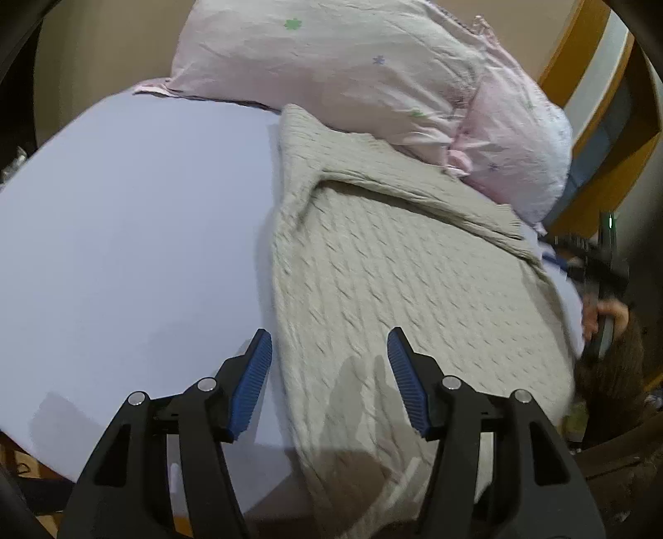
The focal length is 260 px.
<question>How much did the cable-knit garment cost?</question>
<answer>Can't tell from the photo.</answer>
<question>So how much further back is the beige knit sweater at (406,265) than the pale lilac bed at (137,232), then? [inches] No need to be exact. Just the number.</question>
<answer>3</answer>
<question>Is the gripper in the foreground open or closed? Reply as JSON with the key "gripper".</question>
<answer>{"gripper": "open"}</answer>
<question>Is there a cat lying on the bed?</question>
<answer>No, there is no cat on the bed.</answer>
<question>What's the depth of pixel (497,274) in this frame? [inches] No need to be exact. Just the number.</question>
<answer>10</answer>
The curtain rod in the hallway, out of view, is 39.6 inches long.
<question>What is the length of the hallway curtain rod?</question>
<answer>The hallway curtain rod is 39.6 inches long.</answer>
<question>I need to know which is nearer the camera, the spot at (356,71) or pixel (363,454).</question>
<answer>pixel (363,454)</answer>
